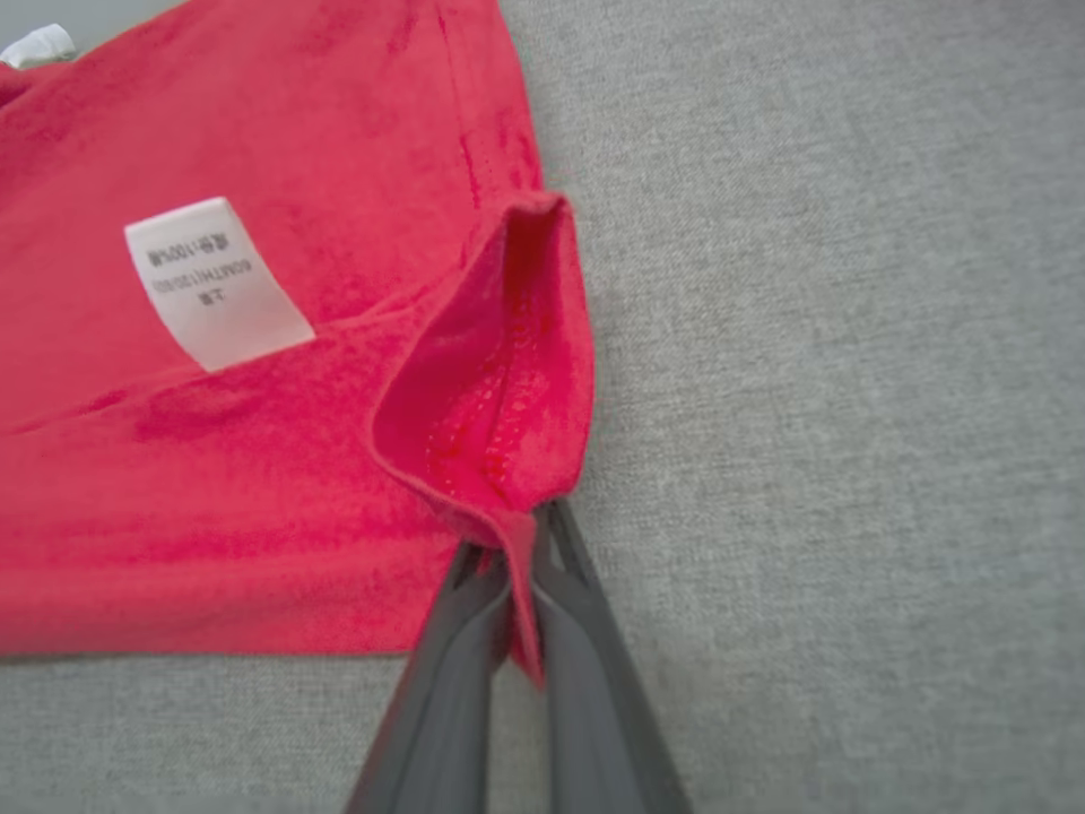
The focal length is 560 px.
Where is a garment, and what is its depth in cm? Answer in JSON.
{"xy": [68, 495], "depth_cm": 12.5}
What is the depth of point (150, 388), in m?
0.129
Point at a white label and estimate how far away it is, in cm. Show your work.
Position in the image: (224, 306)
Endpoints: (163, 214), (258, 356)
Apparent size = √((258 − 163)² + (356 − 214)²) = 171 px
True size ≈ 3.3 cm
Distance = focal length × true size / apparent size = 560 × 3.3 / 171 = 10.8 cm
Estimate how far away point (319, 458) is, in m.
0.116
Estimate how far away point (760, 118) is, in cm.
12.4
